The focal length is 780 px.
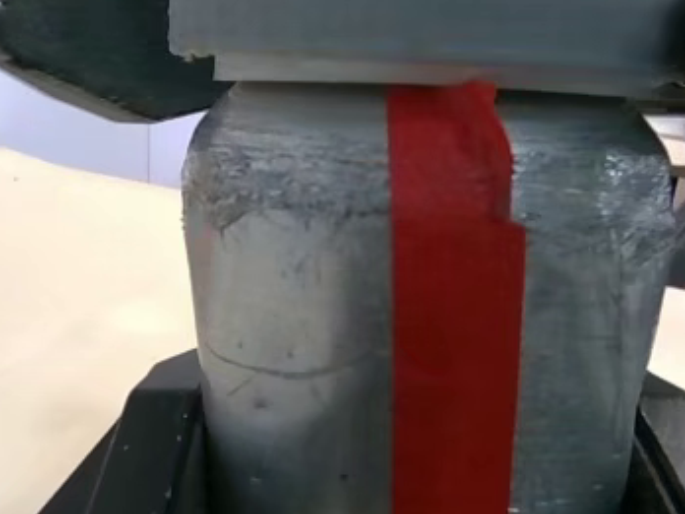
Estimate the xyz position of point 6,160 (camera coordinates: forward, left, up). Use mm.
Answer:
(843, 361, 104)

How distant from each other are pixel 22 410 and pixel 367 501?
34.7 cm

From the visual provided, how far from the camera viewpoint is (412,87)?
0.063 metres

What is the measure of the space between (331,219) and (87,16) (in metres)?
0.055

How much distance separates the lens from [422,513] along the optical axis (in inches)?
2.47

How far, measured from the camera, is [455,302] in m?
0.061

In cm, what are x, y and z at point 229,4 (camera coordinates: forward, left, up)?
(6.4, 0.9, 2.0)

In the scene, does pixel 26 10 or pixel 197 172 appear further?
pixel 26 10

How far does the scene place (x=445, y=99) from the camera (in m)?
0.062

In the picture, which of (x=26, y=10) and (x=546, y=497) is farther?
(x=26, y=10)

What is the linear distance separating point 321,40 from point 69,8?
48 mm

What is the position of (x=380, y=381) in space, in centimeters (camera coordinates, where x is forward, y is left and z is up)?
(6.2, -0.3, -1.0)

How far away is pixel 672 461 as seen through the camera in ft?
0.216

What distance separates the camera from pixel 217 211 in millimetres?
66

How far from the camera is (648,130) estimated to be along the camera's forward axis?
68 mm

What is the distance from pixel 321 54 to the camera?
6.2 centimetres

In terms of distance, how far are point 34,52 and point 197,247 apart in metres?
0.042

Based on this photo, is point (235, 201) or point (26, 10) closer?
point (235, 201)

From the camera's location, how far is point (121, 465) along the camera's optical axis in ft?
0.219
